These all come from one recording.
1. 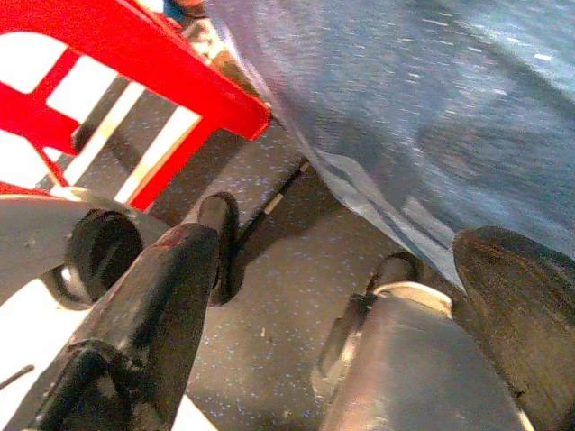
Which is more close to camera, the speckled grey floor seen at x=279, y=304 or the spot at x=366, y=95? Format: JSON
{"result": "spot at x=366, y=95"}
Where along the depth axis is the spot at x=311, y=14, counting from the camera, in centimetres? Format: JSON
{"result_cm": 16.4}
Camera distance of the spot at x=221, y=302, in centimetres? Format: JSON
{"result_cm": 68.2}
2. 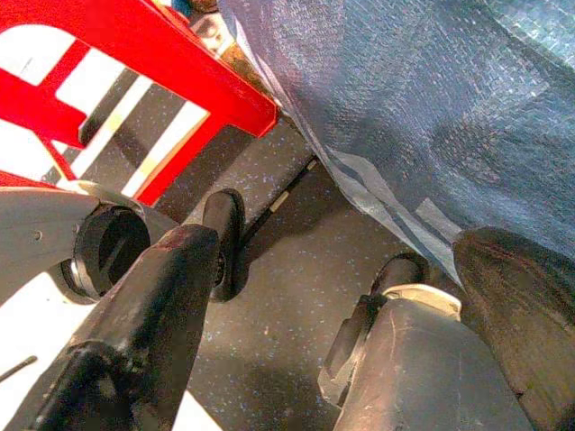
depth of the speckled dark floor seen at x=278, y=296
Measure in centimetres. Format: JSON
{"result_cm": 65.4}
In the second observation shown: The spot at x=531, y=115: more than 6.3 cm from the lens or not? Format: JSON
{"result": true}
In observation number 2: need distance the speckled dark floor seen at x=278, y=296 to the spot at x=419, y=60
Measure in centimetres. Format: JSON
{"result_cm": 55.9}
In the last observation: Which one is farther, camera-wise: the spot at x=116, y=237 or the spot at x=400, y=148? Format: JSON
{"result": "spot at x=116, y=237"}
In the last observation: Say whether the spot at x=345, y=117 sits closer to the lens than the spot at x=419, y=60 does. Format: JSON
{"result": false}
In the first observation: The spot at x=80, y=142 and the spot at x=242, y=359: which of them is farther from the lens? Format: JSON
{"result": "spot at x=80, y=142"}
